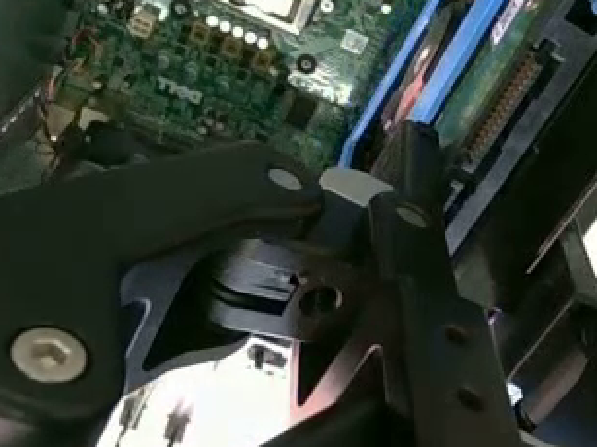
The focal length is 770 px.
**Question:** Checking: how far is the disk located at (570, 10) from the spot at (549, 181)?
Options: 0.098 metres | 0.016 metres | 0.053 metres | 0.029 metres
**Answer:** 0.029 metres

**Question:** What's the camera-distance offset of the spot at (156, 10) beyond the spot at (520, 150)?
Options: 0.312 metres | 0.457 metres | 0.213 metres
**Answer:** 0.312 metres

**Question:** Is the spot at (129, 236) located more distant from the camera compared to the spot at (549, 181)?
Options: No | Yes
**Answer:** No

**Question:** In this image, which is closer: the spot at (148, 253) or the disk located at (570, 10)?
Options: the spot at (148, 253) | the disk located at (570, 10)
**Answer:** the spot at (148, 253)

**Question:** How much larger is the depth of the spot at (576, 416) than that of the spot at (407, 360)?
Options: 0.129 metres | 0.060 metres | 0.028 metres
**Answer:** 0.028 metres

